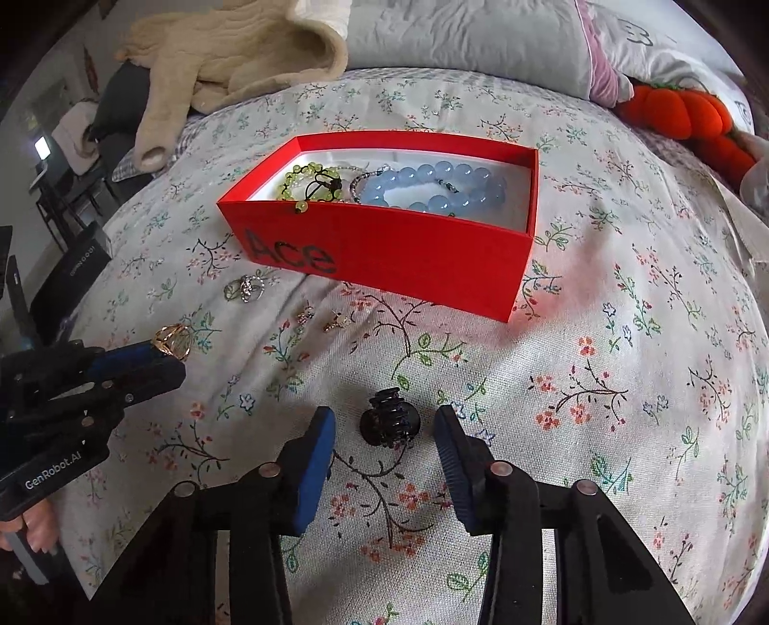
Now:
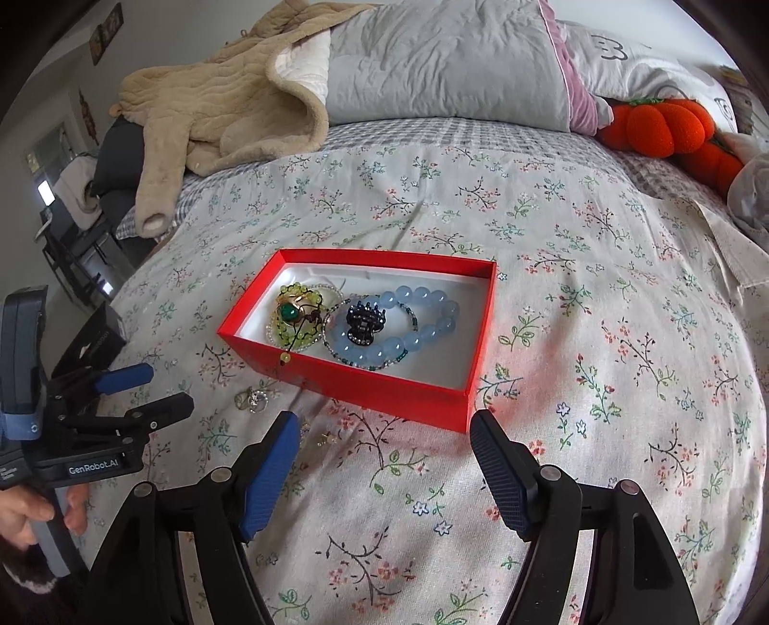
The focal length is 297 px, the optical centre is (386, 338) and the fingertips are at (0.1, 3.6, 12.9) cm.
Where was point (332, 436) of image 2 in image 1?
[344, 318]
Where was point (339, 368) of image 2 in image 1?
[372, 209]
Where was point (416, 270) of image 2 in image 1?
[451, 154]
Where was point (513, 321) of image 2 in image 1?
[546, 226]
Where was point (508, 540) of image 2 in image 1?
[563, 455]
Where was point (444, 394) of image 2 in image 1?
[507, 238]
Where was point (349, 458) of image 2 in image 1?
[365, 342]
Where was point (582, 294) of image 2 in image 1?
[612, 217]
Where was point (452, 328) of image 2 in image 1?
[501, 198]
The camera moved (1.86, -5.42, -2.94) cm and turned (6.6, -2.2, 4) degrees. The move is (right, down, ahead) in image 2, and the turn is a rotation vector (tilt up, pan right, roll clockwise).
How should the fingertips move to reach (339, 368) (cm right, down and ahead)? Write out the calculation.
Match in image 1: (372, 209)
Lens distortion: small
Without the rotation = (372, 209) rotated by (-6.6, 2.2, -4) degrees = (376, 249)
Shift in y = 249 - 368 = -119 px
Pixels from centre = 249 - 338 = -89 px
Depth = (focal length * move down - pixels from centre * move ahead) / shift = (297 * (-5.42) - (-89) * (-2.94)) / (-119) = (-1609.74 - 261.66) / (-119) = -1871.4 / (-119) = 15.7 cm
Right of the camera = (x - centre x) * depth / focal length = (339 - 386) * 15.7 / 297 = -2.5 cm
Down from the camera = (y - centre y) * depth / focal length = (368 - 338) * 15.7 / 297 = 1.6 cm
From the fingertips = (right, down, depth) - fingertips = (-2.5, 1.6, 15.7) - (0.1, 3.6, 12.9) = (-2.6, -2.0, 2.8) cm
Between the fingers? no
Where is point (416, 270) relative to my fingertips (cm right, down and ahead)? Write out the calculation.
Match in image 1: (451, 154)
Lens distortion: too large to triangulate
Depth by eye ~ 19.8 cm
Right of the camera = (x - centre x) * depth / focal length = (416 - 386) * 19.8 / 297 = 2.0 cm
Down from the camera = (y - centre y) * depth / focal length = (270 - 338) * 19.8 / 297 = -4.5 cm
From the fingertips = (right, down, depth) - fingertips = (2.0, -4.5, 19.8) - (0.1, 3.6, 12.9) = (1.9, -8.1, 6.9) cm
Between the fingers? no
